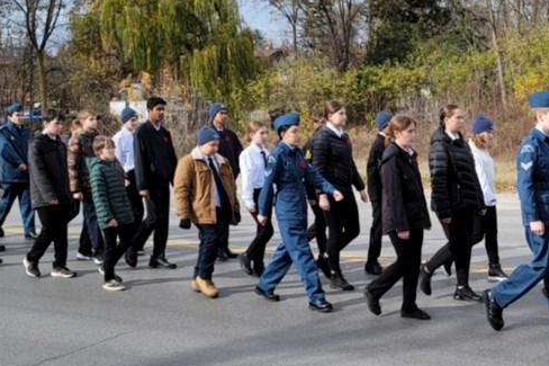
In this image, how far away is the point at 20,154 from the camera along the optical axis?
11.6 meters

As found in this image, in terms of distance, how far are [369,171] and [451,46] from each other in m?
30.9

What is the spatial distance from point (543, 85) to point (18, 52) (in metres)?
25.7

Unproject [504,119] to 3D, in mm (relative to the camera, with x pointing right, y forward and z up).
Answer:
(7024, 26204, 1926)

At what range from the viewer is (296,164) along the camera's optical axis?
8015 mm

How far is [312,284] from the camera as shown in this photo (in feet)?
24.7

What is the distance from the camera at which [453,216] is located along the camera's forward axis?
24.9 ft

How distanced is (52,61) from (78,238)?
31090mm

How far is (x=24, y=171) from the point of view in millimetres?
11476

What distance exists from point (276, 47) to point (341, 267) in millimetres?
45711

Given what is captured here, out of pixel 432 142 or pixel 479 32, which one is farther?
pixel 479 32

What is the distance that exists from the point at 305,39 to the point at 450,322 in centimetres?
4360

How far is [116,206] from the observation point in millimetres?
8997

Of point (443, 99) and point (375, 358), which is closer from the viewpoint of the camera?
point (375, 358)

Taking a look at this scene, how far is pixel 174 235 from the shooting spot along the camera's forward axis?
40.4 feet

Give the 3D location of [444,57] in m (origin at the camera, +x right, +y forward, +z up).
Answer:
(6.59, 33.35, 4.83)

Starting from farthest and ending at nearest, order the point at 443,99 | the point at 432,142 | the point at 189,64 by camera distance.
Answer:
the point at 189,64, the point at 443,99, the point at 432,142

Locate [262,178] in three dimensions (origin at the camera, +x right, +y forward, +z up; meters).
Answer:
(-0.12, 9.23, 0.05)

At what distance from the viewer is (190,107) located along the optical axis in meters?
34.8

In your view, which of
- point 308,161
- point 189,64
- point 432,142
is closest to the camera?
point 432,142

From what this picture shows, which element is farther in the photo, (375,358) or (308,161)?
(308,161)

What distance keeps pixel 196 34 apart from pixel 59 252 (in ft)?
98.1

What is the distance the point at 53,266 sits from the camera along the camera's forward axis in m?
9.56
